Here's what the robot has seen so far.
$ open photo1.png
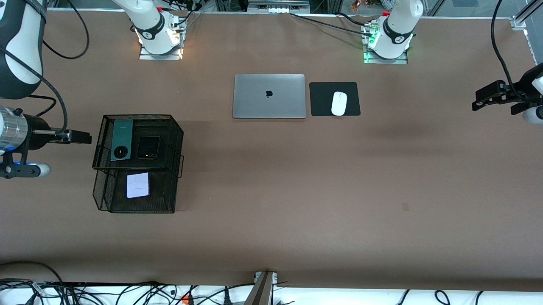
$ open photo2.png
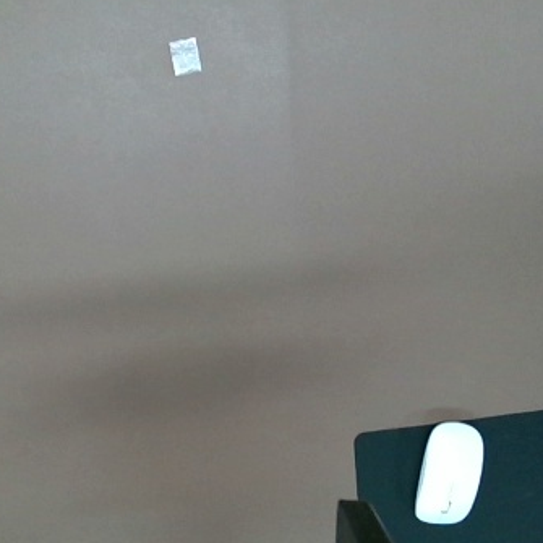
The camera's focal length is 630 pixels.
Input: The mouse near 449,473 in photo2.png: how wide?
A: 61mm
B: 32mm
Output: A
